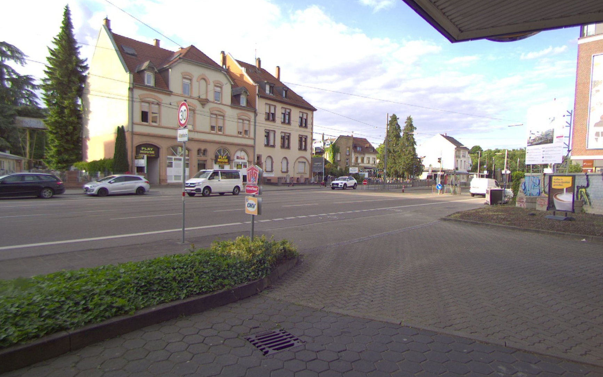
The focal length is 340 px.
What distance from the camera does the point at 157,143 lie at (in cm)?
3468

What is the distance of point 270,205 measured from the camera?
58.4ft

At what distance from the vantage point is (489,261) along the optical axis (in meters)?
6.64

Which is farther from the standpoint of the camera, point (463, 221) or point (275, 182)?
point (275, 182)

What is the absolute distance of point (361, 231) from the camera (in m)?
10.9

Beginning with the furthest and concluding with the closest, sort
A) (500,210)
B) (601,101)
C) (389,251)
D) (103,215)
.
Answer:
(601,101) > (500,210) > (103,215) > (389,251)

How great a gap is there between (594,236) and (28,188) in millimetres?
26503

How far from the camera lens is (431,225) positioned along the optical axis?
1202 cm

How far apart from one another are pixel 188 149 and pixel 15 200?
69.0ft

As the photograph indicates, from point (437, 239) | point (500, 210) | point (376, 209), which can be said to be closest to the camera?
point (437, 239)

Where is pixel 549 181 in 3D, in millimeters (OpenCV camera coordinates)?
(9014, -249, 12574)

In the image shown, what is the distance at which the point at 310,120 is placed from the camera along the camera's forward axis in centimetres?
5348

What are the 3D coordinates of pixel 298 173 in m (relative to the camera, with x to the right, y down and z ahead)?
(-0.52, -2.21, 51.97)

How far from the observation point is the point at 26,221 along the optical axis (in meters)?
10.7

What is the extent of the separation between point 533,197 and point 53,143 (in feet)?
149

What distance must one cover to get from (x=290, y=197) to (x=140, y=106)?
19.7 metres

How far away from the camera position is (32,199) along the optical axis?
18064 millimetres

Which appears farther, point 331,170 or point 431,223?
point 331,170

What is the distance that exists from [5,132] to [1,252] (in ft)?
226

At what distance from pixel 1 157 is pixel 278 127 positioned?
3277 centimetres

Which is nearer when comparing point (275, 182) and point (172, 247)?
point (172, 247)

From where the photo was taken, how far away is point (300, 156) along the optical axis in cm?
5227

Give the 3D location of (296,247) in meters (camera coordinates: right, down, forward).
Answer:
(-0.13, 1.36, 8.22)
